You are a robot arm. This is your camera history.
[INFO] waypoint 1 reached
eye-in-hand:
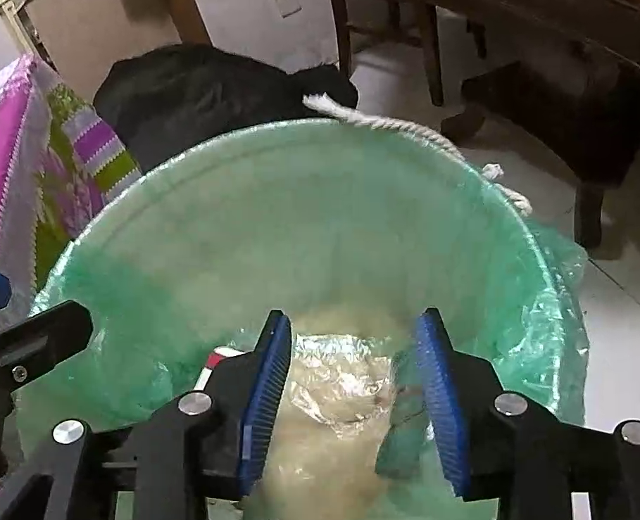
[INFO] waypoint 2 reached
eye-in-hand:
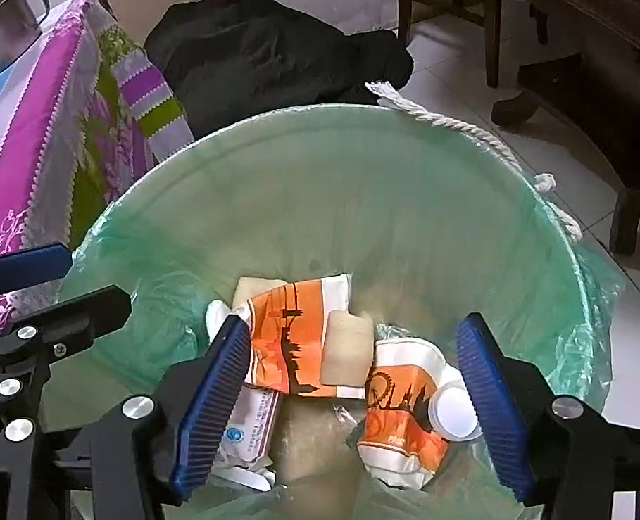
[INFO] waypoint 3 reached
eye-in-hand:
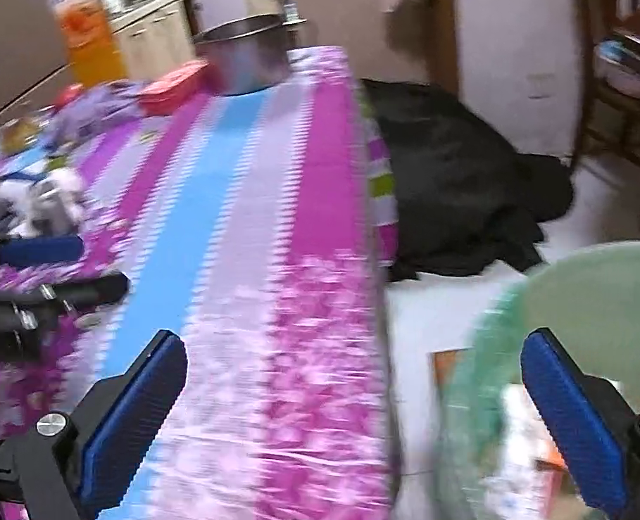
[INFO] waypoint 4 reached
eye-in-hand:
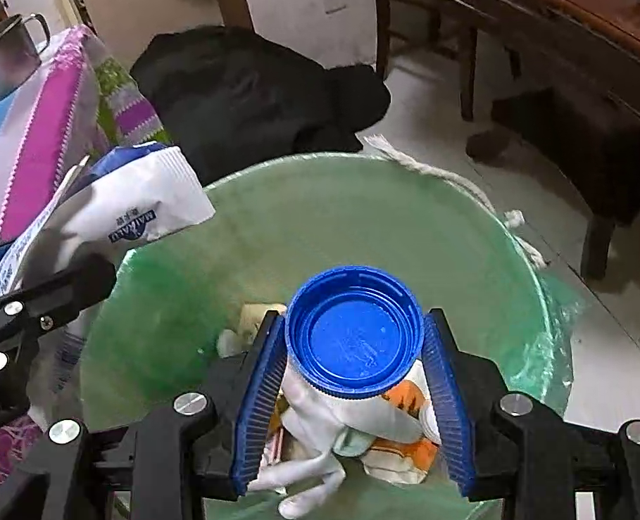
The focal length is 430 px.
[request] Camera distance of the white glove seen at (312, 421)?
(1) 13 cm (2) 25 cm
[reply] (2)
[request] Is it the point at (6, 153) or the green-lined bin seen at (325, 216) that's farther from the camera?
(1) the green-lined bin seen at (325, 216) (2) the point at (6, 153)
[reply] (2)
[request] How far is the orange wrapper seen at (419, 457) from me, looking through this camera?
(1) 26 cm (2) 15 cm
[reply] (1)
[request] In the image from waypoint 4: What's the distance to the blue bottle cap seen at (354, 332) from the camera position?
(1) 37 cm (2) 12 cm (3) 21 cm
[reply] (2)
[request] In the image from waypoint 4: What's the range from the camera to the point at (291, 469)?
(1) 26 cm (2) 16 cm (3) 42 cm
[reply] (1)
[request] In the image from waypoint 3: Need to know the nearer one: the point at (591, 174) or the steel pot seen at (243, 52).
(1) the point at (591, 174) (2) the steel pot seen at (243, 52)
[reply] (2)
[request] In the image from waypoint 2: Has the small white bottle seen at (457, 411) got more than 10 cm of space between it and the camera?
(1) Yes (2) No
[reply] (1)
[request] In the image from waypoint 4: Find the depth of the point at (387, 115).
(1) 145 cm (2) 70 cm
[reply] (1)
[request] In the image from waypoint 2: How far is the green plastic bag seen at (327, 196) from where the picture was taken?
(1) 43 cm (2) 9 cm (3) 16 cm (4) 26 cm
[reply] (4)
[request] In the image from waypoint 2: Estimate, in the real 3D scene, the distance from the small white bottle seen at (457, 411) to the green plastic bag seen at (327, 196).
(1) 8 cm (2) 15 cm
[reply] (2)
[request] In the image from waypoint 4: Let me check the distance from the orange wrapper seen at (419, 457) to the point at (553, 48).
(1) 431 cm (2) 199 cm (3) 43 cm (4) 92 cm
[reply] (3)
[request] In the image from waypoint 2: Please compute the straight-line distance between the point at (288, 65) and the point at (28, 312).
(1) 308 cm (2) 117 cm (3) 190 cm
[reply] (2)
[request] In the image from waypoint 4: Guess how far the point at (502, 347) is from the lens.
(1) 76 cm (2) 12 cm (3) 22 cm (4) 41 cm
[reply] (3)
